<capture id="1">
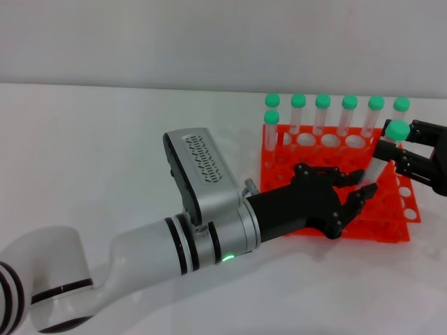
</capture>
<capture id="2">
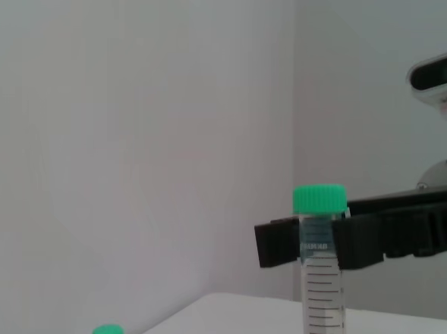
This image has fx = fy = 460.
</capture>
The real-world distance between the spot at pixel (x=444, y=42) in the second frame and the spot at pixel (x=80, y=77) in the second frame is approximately 68 centimeters.
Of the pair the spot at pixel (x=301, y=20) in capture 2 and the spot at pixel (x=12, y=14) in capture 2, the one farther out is the spot at pixel (x=301, y=20) in capture 2.
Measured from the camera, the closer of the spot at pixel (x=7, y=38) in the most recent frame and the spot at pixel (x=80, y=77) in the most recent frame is the spot at pixel (x=7, y=38) in the most recent frame.
